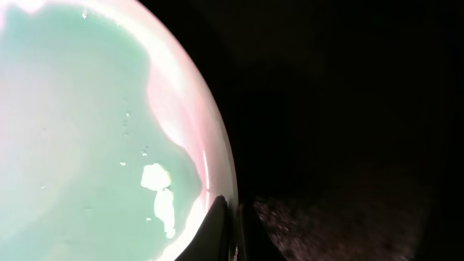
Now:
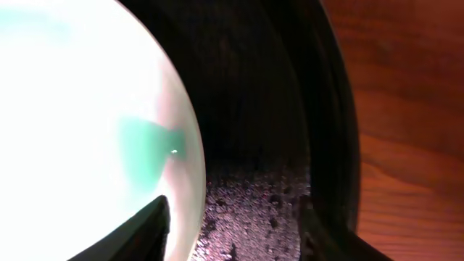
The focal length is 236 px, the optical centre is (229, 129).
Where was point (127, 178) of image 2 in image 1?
[196, 154]
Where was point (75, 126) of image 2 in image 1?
[154, 80]
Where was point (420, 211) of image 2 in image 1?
out of view
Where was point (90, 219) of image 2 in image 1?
[145, 184]
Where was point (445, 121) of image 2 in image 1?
out of view
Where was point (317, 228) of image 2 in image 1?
on the gripper
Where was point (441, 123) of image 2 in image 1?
out of view
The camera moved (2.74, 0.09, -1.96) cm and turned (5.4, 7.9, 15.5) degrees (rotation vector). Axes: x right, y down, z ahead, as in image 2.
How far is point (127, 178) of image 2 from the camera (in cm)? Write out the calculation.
Match in image 1: (196, 154)
Lens distortion: small
With the camera's turn undone = (196, 154) rotated by (-5.4, -7.9, -15.5) degrees = (173, 190)
Parallax in x = 173 - 127 = 46 px
Pixels from centre = 173 - 229 = -56 px
Depth = (focal length * move right - pixels from centre * move ahead) / parallax = (236 * 2.74 - (-56) * (-1.96)) / 46 = (646.64 - 109.76) / 46 = 536.88 / 46 = 11.7 cm
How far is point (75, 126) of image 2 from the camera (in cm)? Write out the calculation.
Match in image 1: (154, 80)
Lens distortion: small
With the camera's turn undone = (154, 80) rotated by (-5.4, -7.9, -15.5) degrees = (110, 128)
Parallax in x = 110 - 75 = 35 px
Pixels from centre = 110 - 229 = -119 px
Depth = (focal length * move right - pixels from centre * move ahead) / parallax = (236 * 2.74 - (-119) * (-1.96)) / 35 = (646.64 - 233.24) / 35 = 413.4 / 35 = 11.8 cm
